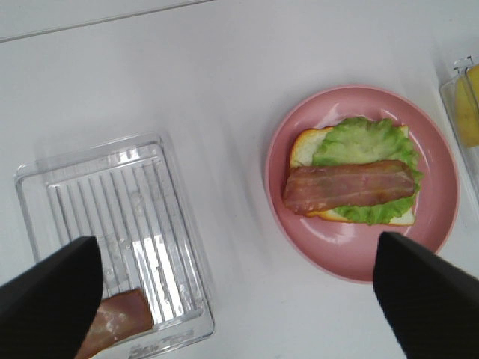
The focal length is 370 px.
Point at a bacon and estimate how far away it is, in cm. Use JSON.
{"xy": [316, 188], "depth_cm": 37.7}
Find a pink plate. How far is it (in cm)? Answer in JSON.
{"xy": [340, 247], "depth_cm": 39.9}
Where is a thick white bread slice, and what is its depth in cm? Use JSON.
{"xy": [310, 138], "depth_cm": 39.3}
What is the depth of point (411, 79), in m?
0.442
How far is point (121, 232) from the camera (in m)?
0.382
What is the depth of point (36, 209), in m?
0.377
